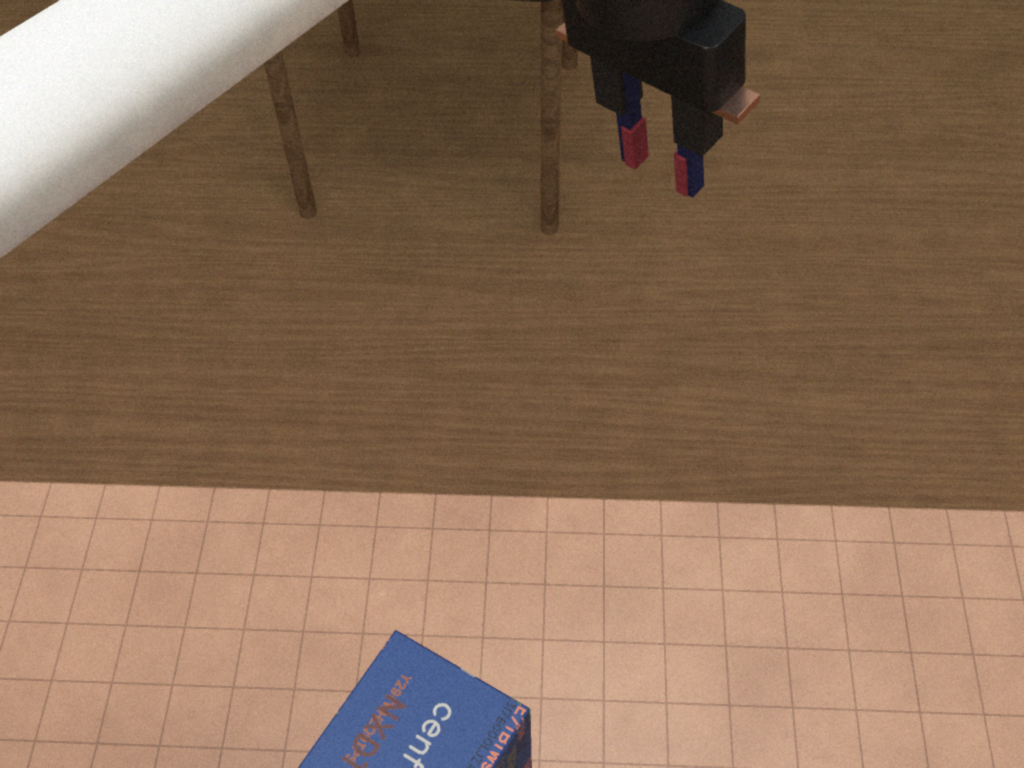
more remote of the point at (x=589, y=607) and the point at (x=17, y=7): point at (x=17, y=7)
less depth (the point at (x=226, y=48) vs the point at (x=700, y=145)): point at (x=226, y=48)
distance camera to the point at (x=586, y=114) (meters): 2.00
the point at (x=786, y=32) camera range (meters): 2.11
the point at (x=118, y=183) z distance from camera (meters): 1.93
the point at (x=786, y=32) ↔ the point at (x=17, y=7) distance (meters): 1.39
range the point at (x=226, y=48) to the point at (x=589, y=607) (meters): 0.40
